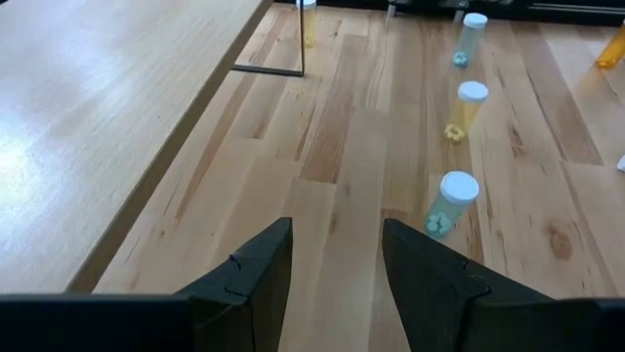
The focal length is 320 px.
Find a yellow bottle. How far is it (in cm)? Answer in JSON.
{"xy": [472, 89], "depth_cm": 30.3}
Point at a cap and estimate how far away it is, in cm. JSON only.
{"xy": [476, 20], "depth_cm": 39.0}
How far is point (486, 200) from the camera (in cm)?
30.1
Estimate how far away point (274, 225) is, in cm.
9.6
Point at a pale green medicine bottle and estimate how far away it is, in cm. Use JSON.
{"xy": [459, 191], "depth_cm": 23.2}
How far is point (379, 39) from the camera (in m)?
0.477
